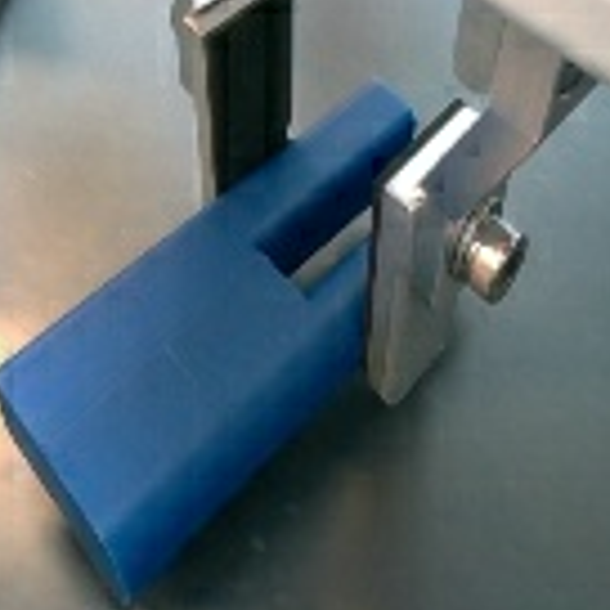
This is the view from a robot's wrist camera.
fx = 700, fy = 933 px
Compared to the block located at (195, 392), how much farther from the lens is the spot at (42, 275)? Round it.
Roughly 4 centimetres farther from the camera.
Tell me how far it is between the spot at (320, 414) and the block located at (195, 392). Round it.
approx 3 centimetres
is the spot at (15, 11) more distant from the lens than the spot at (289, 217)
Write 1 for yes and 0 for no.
1
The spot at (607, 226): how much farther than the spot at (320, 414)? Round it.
Close to 3 centimetres.
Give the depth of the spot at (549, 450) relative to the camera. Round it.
Approximately 15 centimetres.
